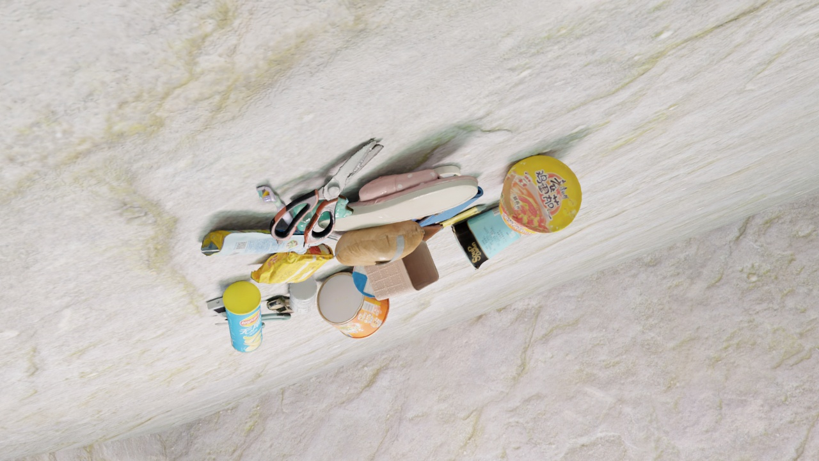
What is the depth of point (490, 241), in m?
1.184
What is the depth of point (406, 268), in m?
1.119
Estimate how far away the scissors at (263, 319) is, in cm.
136.3
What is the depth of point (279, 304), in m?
1.360
